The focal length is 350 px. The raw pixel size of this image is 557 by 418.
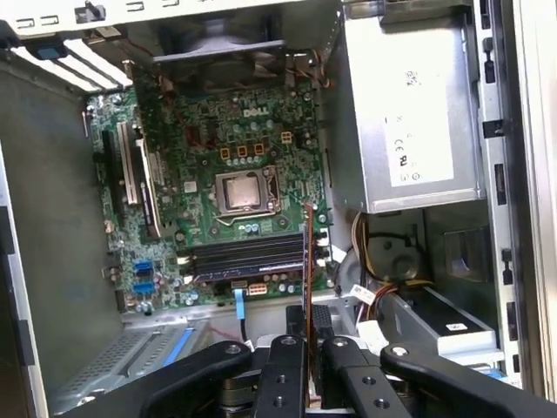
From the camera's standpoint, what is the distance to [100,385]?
0.271 metres

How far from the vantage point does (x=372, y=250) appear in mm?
389

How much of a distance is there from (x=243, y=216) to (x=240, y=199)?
18 mm

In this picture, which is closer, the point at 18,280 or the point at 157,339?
the point at 18,280

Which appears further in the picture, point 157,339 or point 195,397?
point 157,339

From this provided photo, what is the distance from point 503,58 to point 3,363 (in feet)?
1.245

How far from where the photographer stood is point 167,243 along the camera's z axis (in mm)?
380

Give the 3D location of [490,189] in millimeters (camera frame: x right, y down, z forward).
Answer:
(138, -15, 223)

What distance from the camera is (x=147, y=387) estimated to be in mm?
86

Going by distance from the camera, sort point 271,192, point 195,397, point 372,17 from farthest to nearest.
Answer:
1. point 271,192
2. point 372,17
3. point 195,397

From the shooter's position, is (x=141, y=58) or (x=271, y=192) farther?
(x=271, y=192)

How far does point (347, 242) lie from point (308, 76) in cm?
18.1

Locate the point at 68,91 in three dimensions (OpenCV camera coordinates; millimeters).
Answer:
(-213, -123, 344)

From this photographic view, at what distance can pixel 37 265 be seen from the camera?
0.900 feet

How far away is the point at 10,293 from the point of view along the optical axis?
0.226 metres

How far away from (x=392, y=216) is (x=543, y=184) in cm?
17.9

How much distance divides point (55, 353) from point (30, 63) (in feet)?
0.788

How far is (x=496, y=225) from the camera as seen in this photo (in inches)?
8.82

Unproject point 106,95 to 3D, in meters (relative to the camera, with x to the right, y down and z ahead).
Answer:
(-0.186, -0.127, 0.369)

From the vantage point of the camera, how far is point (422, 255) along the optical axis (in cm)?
38.7

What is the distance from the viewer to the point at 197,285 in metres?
0.382

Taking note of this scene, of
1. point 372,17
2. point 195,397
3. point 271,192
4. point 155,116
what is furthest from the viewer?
point 271,192

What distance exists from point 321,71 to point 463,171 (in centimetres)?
15.1
